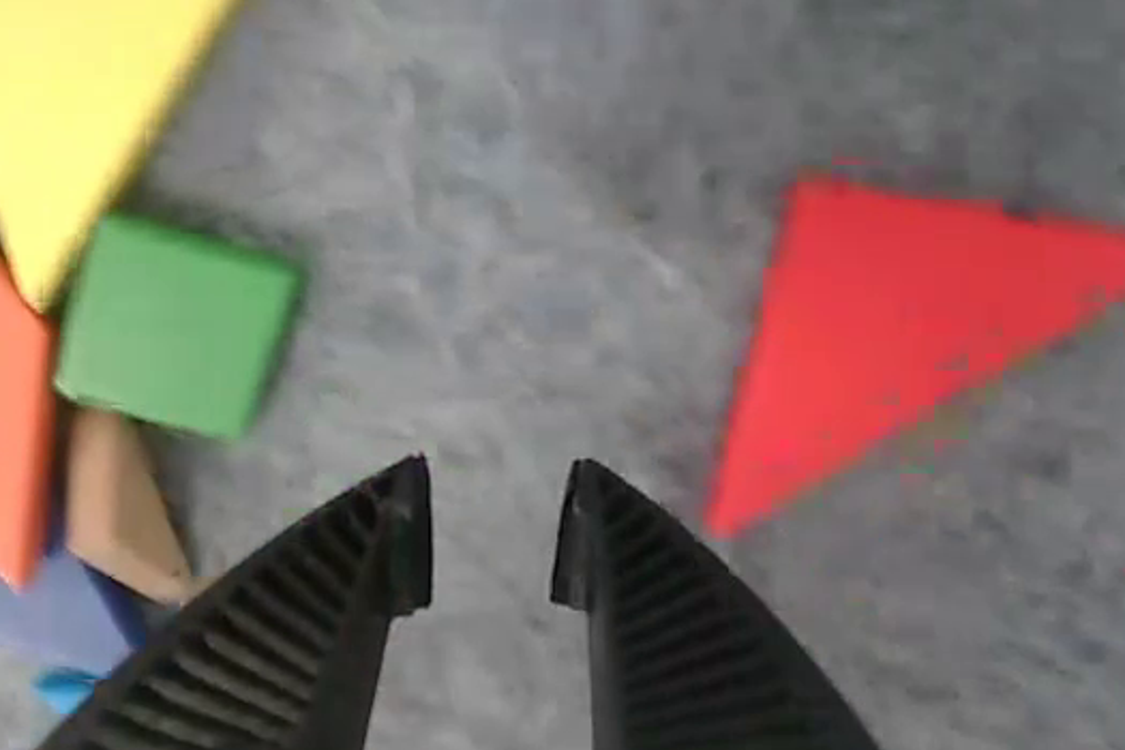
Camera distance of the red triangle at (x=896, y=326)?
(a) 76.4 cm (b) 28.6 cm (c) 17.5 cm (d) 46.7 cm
(c) 17.5 cm
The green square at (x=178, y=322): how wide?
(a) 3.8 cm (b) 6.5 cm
(a) 3.8 cm
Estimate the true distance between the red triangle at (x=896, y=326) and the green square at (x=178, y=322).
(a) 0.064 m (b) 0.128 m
(b) 0.128 m
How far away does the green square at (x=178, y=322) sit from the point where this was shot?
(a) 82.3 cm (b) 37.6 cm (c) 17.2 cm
(c) 17.2 cm
